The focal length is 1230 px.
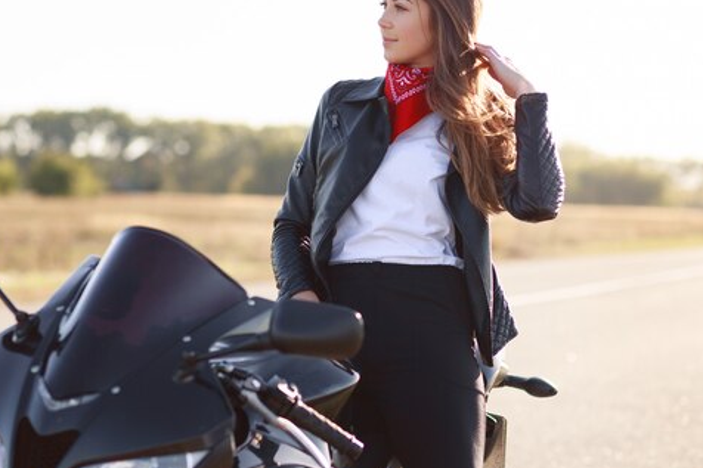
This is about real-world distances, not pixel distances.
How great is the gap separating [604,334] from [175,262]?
10778 millimetres

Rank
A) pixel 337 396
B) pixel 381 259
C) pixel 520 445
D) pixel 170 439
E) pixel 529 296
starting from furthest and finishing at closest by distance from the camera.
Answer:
1. pixel 529 296
2. pixel 520 445
3. pixel 381 259
4. pixel 337 396
5. pixel 170 439

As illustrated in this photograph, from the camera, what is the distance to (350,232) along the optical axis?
3186 mm

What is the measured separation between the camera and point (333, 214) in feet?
10.3

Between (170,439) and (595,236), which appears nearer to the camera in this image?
(170,439)

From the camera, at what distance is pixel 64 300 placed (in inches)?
98.1

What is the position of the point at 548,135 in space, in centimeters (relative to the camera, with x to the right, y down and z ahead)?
(51, -25, 316)

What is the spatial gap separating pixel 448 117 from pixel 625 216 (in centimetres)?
7349

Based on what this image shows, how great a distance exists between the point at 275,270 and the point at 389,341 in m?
0.38

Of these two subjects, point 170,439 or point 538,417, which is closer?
point 170,439

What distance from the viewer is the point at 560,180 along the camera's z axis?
3200 mm

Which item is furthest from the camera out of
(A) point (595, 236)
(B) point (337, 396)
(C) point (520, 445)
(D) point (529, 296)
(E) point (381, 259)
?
(A) point (595, 236)

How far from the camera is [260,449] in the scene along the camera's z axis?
2.33 metres

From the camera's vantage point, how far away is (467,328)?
10.4ft

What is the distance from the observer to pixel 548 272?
21149mm

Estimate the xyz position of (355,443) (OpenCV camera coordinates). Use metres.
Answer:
(0.01, 0.41, 2.42)

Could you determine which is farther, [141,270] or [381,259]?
[381,259]

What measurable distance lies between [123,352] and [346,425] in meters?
0.98

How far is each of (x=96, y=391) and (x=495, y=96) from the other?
1.59 m

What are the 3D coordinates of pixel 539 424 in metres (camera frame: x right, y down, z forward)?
(1.20, 1.21, 7.86)

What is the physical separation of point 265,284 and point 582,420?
9502mm

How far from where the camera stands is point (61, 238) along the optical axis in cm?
3069

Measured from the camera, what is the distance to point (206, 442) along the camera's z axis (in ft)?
7.05
